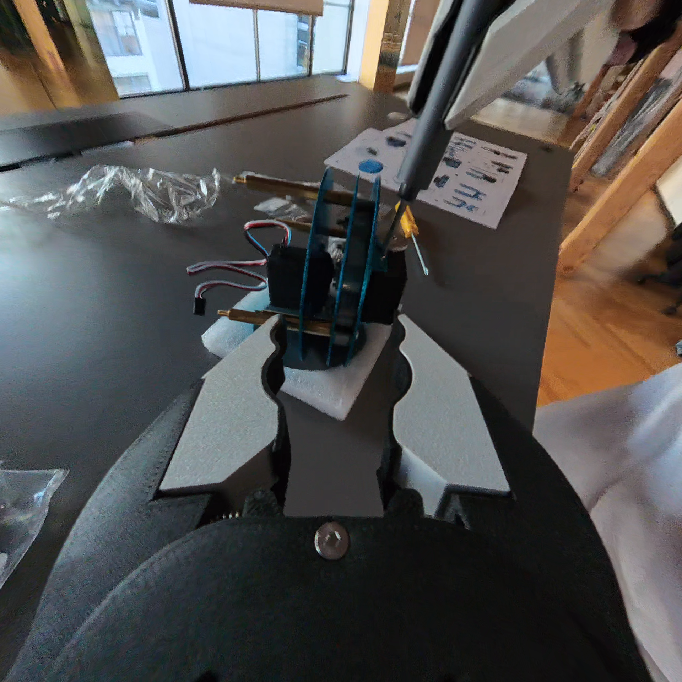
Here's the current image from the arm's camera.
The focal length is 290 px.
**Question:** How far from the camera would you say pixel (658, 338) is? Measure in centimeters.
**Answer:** ~216.8 centimetres

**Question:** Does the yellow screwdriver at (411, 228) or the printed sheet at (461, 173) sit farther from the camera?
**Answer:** The printed sheet

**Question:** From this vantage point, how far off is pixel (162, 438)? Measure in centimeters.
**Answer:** ~7.3 centimetres

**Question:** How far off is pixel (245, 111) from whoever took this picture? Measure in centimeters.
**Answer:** ~56.8 centimetres

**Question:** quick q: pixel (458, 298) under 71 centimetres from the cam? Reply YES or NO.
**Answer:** YES

